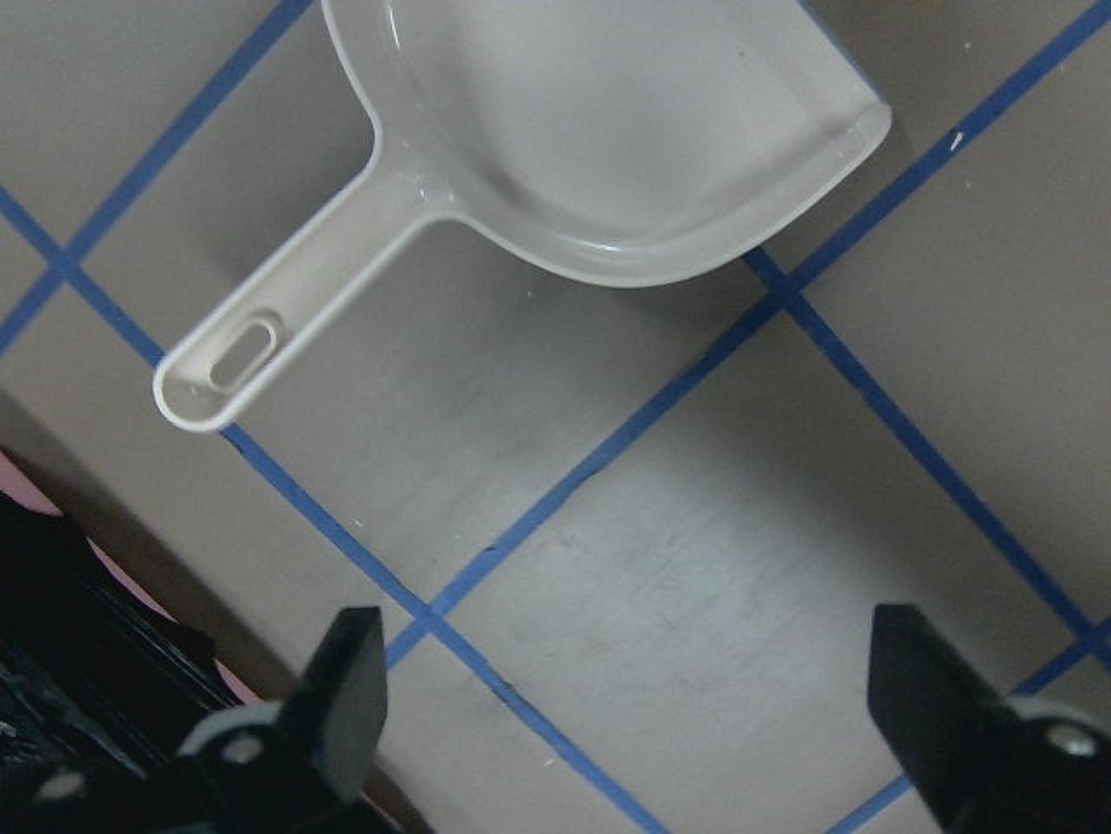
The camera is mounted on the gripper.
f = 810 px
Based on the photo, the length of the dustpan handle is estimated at 12.8 cm.
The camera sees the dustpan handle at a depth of 30.9 cm.
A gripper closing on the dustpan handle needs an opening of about 3.0 cm.
